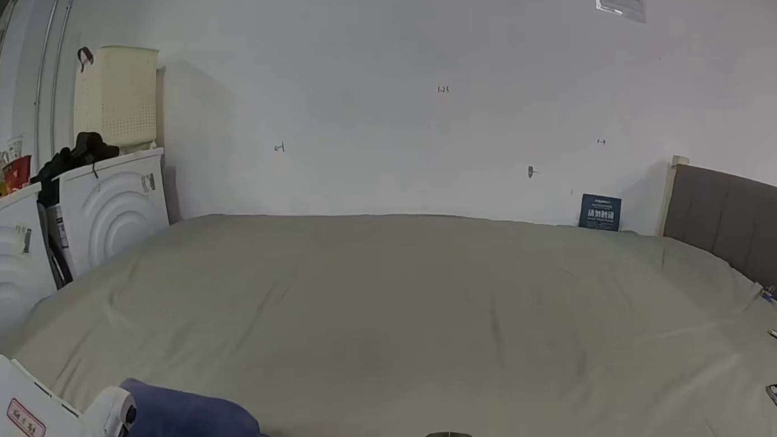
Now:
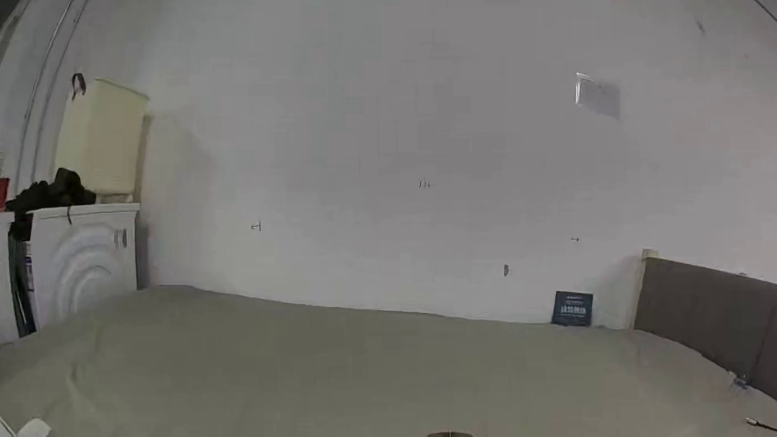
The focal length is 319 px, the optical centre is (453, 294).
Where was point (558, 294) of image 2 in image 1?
[586, 198]
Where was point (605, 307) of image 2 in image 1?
[634, 213]
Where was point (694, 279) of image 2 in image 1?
[723, 187]
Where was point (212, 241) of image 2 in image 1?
[238, 170]
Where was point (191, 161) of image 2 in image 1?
[208, 100]
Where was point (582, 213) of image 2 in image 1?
[608, 116]
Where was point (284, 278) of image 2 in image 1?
[311, 194]
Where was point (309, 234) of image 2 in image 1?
[331, 149]
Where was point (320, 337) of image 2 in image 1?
[344, 239]
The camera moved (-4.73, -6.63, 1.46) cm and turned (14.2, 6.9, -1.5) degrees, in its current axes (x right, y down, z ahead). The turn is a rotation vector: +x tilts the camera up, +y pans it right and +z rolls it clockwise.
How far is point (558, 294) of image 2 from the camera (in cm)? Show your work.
Match in image 1: (586, 198)
Lens distortion: too large to triangulate
Estimated depth ≈ 123.5 cm
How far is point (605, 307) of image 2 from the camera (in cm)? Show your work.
Match in image 1: (634, 213)
Lens distortion: too large to triangulate
Estimated depth ≈ 126.4 cm
